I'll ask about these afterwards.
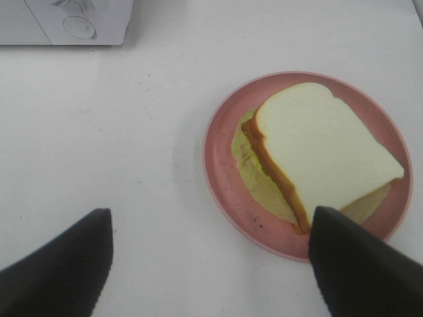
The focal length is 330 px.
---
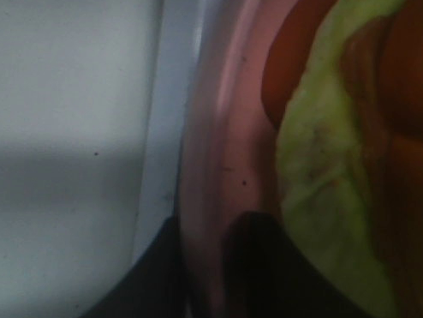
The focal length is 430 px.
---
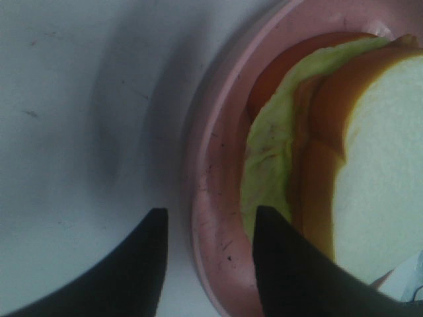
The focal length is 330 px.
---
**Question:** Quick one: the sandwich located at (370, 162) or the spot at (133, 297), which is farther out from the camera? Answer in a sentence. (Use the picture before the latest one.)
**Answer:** As for the spot at (133, 297) and the sandwich located at (370, 162), the farther away is the sandwich located at (370, 162).

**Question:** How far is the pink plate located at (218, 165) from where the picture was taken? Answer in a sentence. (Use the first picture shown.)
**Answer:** The depth at the pink plate located at (218, 165) is 35.4 centimetres.

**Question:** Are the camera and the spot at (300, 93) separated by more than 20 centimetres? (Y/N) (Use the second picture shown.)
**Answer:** N

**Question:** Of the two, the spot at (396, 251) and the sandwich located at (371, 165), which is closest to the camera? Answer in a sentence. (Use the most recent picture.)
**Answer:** Looking at the spot at (396, 251) and the sandwich located at (371, 165), what sits nearer the lens is the sandwich located at (371, 165).

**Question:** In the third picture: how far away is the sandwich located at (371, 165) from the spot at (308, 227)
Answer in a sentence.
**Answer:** A straight line from the spot at (308, 227) to the sandwich located at (371, 165) would be 4.3 centimetres long.

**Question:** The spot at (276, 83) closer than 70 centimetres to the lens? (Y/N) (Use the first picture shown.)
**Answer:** Y

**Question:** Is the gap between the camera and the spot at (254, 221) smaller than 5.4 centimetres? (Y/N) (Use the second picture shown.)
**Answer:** N

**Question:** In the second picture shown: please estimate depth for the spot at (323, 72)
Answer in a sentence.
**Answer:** The distance from the camera to the spot at (323, 72) is 11.4 centimetres.

